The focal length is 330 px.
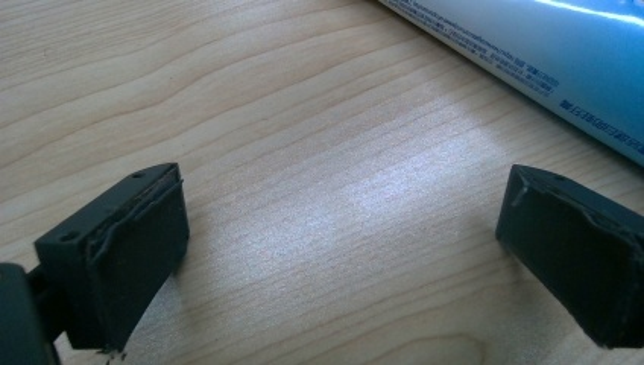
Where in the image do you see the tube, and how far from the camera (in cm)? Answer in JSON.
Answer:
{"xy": [549, 52], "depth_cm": 10.2}

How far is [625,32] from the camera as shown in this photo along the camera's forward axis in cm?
9.0

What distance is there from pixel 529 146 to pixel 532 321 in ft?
0.191

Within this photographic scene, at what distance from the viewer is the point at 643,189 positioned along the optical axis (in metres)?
0.110

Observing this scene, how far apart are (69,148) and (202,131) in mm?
45

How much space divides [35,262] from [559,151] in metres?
0.172

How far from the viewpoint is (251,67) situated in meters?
0.125

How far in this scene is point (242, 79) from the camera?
0.123m

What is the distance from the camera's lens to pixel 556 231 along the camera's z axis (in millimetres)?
72

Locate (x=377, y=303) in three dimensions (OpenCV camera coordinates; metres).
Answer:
(0.016, 0.035, 0.095)

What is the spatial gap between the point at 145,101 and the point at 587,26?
143mm

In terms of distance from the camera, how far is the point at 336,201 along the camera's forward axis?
0.106 metres

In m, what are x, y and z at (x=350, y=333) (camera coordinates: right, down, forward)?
(0.008, 0.042, 0.092)

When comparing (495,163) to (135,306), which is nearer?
(135,306)

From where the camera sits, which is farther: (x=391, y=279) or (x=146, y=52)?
(x=146, y=52)

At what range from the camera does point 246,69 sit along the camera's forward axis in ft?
0.408

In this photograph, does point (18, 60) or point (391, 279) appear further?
point (18, 60)

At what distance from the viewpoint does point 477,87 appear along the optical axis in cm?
12.4
